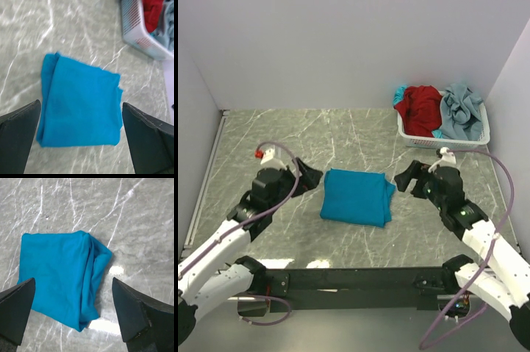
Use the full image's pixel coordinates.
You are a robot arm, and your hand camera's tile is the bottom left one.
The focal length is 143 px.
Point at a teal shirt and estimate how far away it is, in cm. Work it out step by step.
Location: (61, 280)
Endpoints: (51, 317), (69, 233)
Span in pixels = sqrt((69 - 51)^2 + (317 - 233)^2) = 86 px
Physical span: about 19.9 cm
Depth = focal length * physical span / span in pixels = 143 * 19.9 / 86 = 33.1 cm
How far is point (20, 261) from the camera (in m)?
0.40
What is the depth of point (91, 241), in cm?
30.5
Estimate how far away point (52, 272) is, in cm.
34.7
